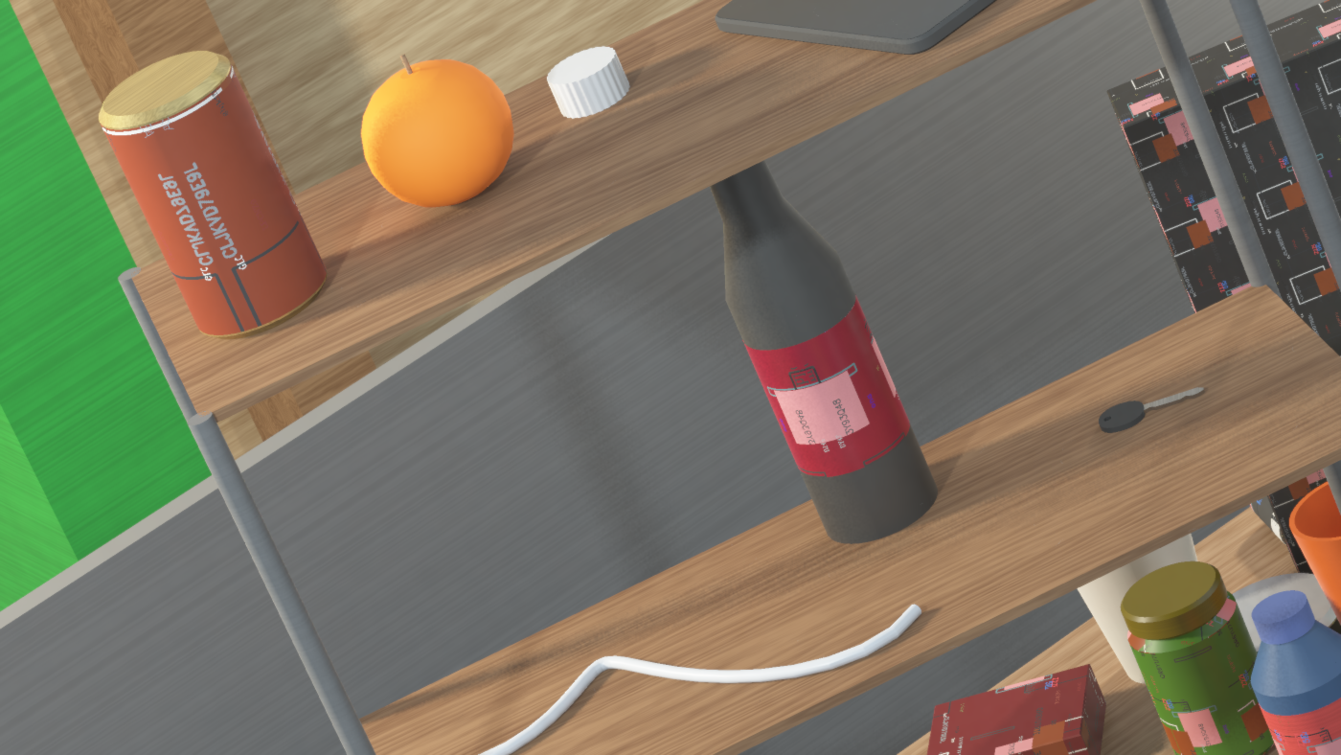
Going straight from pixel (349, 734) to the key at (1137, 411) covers 1.5 ft.
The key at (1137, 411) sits 9.7 ft from the camera.
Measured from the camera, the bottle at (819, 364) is 9.5 ft away.
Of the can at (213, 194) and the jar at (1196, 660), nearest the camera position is the can.
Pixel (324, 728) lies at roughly 11.4 ft from the camera.
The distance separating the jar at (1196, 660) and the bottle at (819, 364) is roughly 1.1 ft.
